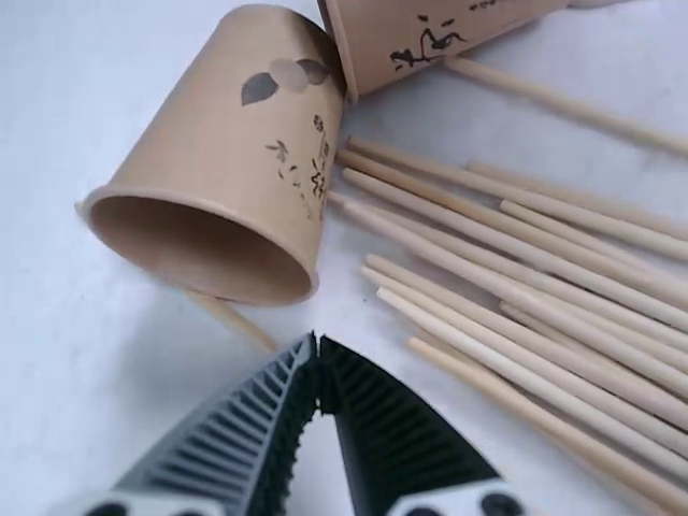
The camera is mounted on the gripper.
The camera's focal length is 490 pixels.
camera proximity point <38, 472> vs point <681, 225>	point <681, 225>
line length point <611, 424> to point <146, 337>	14.9 centimetres
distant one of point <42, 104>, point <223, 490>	point <42, 104>
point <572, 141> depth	15.8 centimetres
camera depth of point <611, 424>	12.9 centimetres
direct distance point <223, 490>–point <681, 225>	14.1 centimetres
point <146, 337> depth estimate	17.7 centimetres
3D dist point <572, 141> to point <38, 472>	21.5 centimetres
